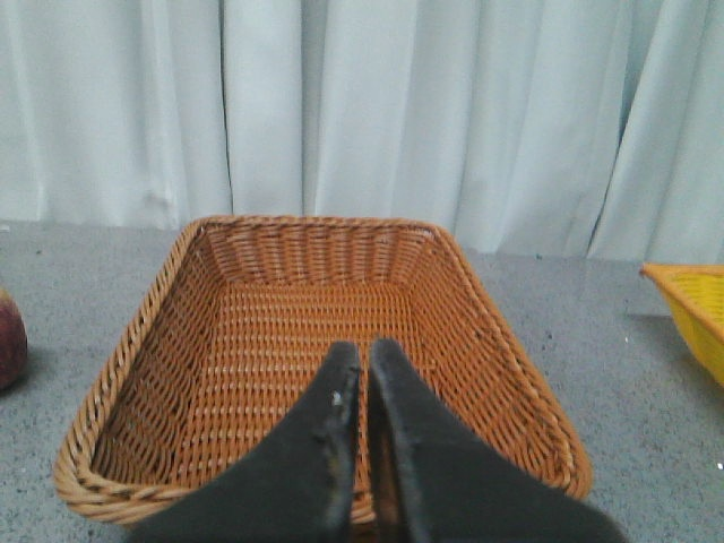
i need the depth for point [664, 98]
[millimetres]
Approximately 600 millimetres.

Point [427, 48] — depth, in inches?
Maybe 22.8 inches.

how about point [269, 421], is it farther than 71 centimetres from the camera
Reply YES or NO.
NO

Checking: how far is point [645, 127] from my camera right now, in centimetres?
60.8 centimetres, roughly.

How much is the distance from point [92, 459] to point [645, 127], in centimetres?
Somewhere around 60.1 centimetres.

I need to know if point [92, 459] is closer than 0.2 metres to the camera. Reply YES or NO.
NO

